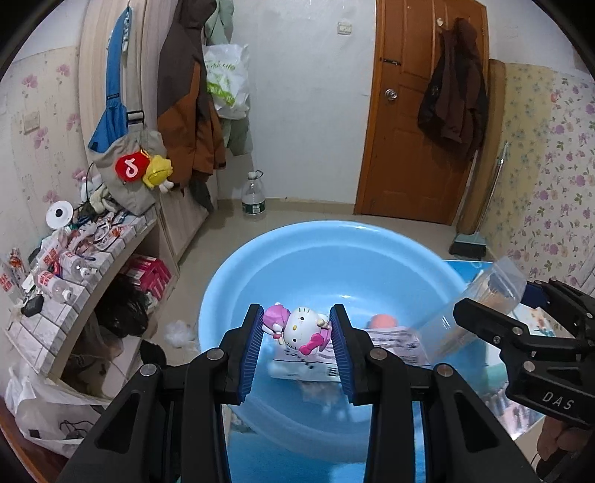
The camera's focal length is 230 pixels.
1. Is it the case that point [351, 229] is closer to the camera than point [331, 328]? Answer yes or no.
no
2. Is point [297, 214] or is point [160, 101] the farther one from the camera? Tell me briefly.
Looks like point [297, 214].
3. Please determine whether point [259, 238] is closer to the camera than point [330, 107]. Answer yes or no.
yes
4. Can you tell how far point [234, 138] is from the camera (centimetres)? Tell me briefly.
107.4 cm.
